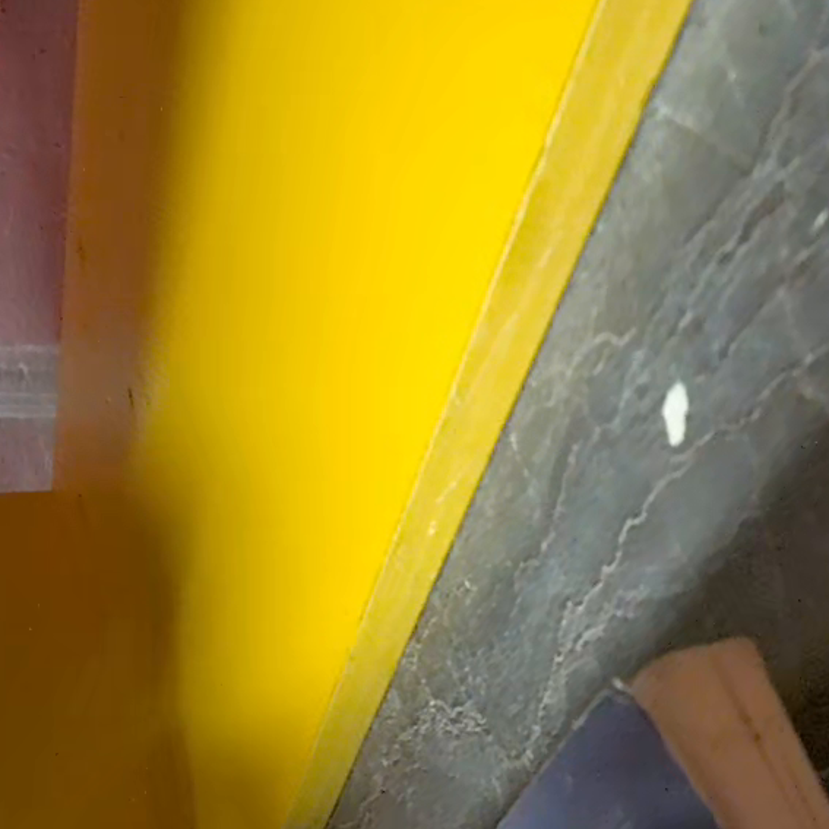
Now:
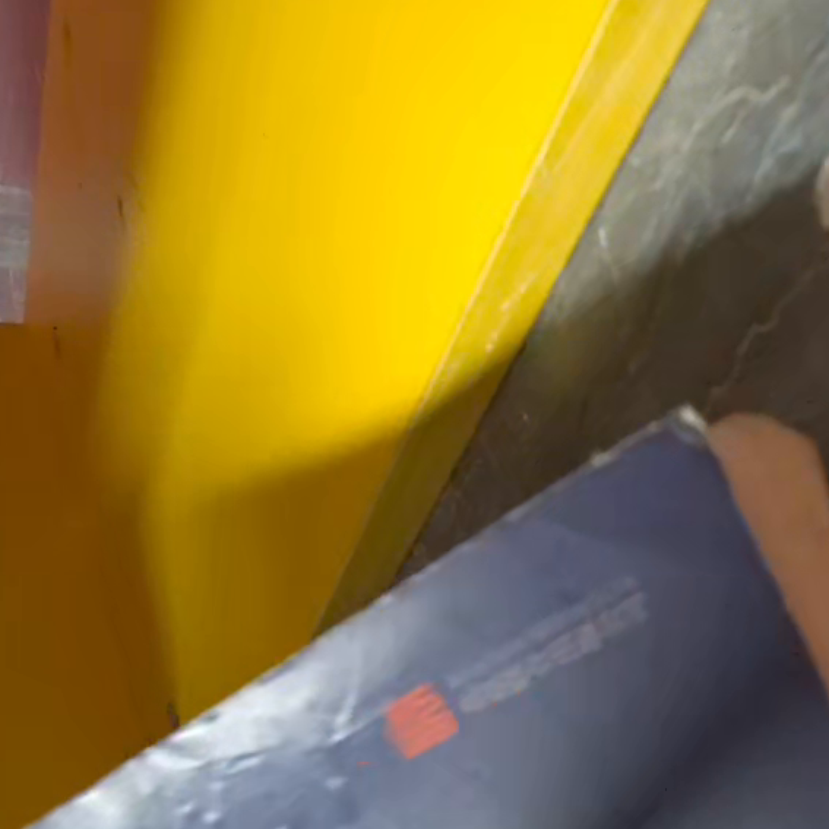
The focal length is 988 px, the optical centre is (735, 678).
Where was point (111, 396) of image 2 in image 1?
[130, 558]
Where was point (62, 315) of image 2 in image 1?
[86, 484]
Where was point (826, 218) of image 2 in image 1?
[672, 438]
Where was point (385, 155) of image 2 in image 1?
[338, 377]
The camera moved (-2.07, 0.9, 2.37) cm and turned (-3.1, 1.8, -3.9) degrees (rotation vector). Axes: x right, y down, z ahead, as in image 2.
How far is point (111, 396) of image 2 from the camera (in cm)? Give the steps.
Match in image 1: (130, 558)
Lens distortion: small, but non-square pixels can throw off triangulation
Depth: about 28.0 cm
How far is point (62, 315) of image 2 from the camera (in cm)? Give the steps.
Match in image 1: (86, 484)
Lens distortion: small, but non-square pixels can throw off triangulation
Depth: about 30.5 cm
